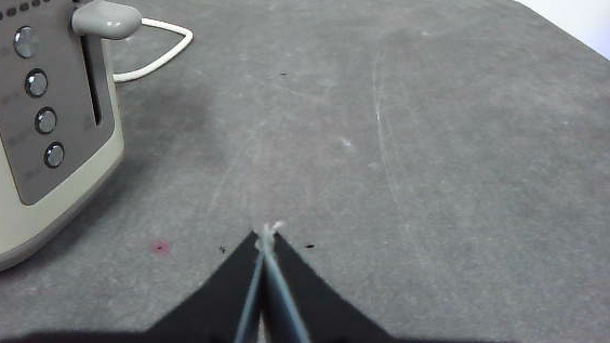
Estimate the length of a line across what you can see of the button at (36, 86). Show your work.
Real span ≈ 1.3 cm
Endpoints: (36, 69), (36, 96)
Apparent span = 96 - 69 = 27 px
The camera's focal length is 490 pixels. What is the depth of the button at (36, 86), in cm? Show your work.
Depth = focal length × real span / apparent span = 490 × 1.3 / 27 = 23.6 cm
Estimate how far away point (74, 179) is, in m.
0.278
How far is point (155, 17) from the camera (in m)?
0.629
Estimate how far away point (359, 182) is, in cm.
35.2
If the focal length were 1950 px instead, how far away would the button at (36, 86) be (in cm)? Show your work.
Depth = focal length × real span / apparent span = 1950 × 1.3 / 27 = 93.9 cm
